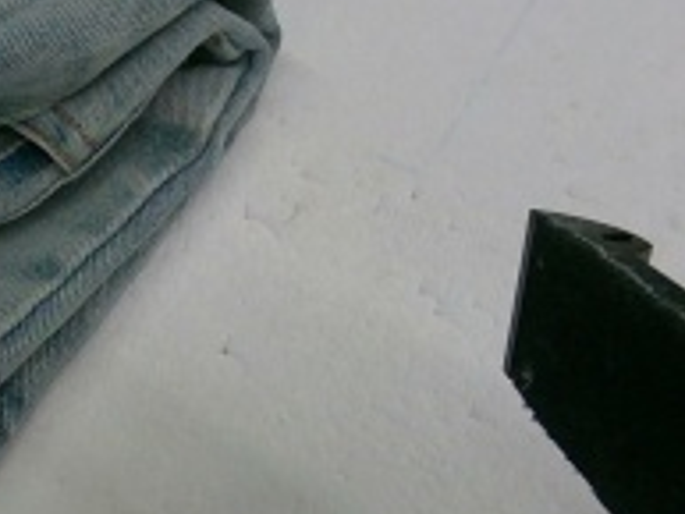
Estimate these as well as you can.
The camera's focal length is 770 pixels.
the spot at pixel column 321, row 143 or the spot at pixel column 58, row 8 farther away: the spot at pixel column 321, row 143
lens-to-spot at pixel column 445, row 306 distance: 182 millimeters
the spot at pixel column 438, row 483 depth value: 157 millimeters
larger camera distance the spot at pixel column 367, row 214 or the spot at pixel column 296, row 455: the spot at pixel column 367, row 214
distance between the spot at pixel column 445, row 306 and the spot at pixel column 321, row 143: 58 millimeters
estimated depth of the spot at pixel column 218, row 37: 189 millimeters
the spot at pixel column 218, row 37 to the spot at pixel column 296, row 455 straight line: 102 millimeters
